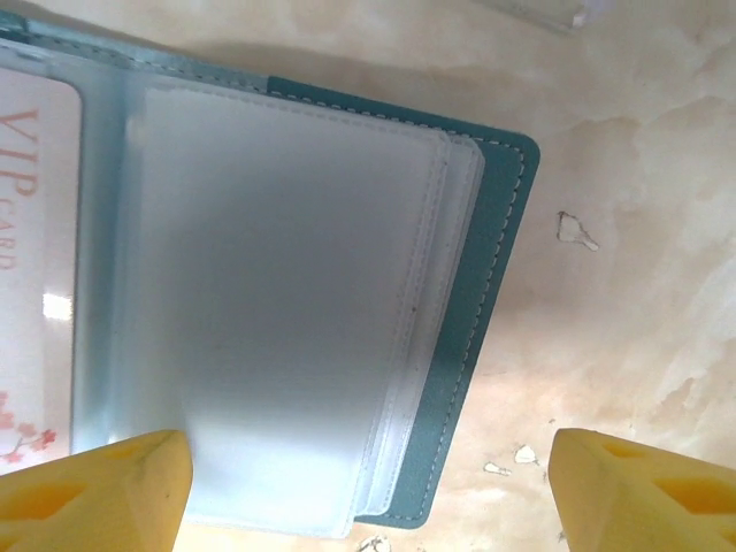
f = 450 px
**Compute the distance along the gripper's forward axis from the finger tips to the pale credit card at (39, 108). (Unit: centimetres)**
1.6 centimetres.

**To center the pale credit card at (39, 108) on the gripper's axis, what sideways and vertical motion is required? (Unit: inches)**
2.3 inches to the left, 2.6 inches up.

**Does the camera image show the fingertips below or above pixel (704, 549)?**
Above.

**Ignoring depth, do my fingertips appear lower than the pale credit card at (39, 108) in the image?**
Yes.

